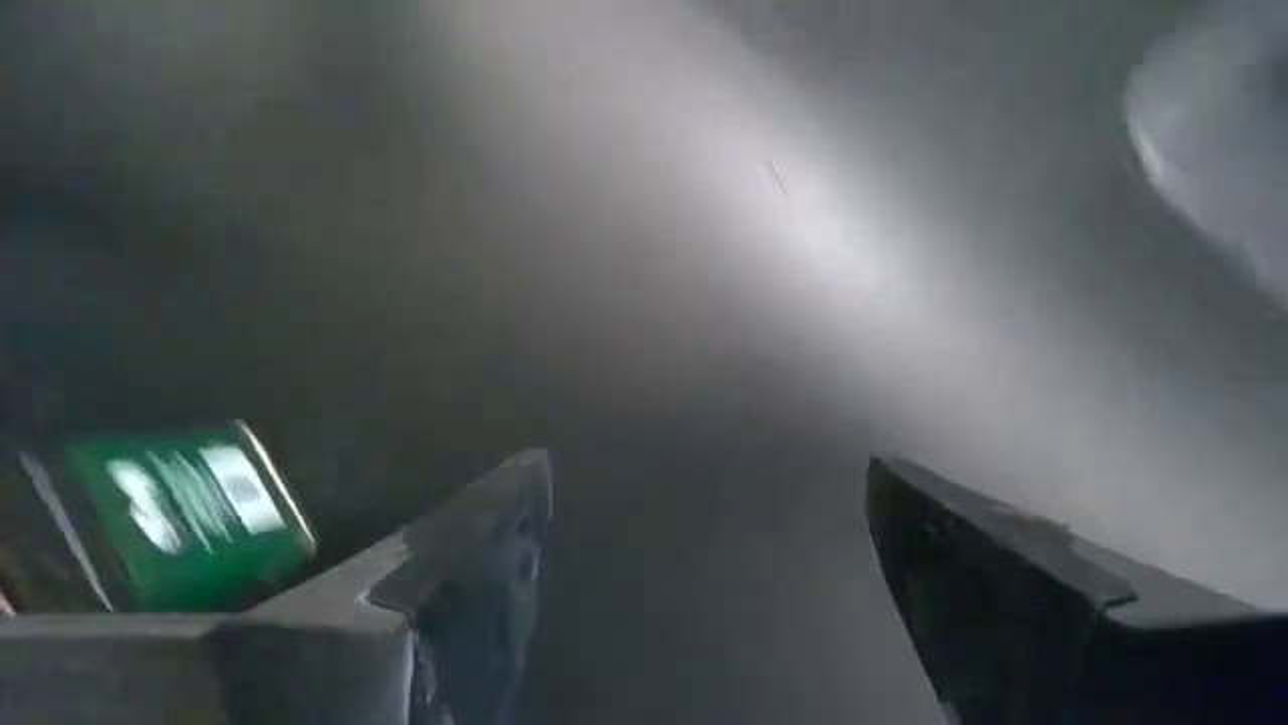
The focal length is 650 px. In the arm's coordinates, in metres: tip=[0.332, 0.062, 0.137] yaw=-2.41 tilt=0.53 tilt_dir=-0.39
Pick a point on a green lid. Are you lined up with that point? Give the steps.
Green lid: pixel (208, 534)
Going straight down, the gripper lands at: (773, 458)
Offset right in the picture ≈ -0.194 m
Offset up in the picture ≈ -0.027 m
Picture right, in the arm's axes = (cos(yaw), sin(yaw)) = (cos(-2.41), sin(-2.41)) = (-0.744, -0.668)
Picture up, in the arm's axes = (-sin(yaw), cos(yaw)) = (0.668, -0.744)
Move = offset right * picture right + offset up * picture up = -0.194 * (-0.744, -0.668) + (-0.027) * (0.668, -0.744) = (0.126, 0.150) m
Goal = tip + move = (0.332, 0.062) + (0.126, 0.150) = (0.458, 0.212) m
Length of the move = sqrt(0.126^2 + 0.150^2) = 0.196 m
Lined up (within 0.02 m)? 0.196 >= 0.02, so no
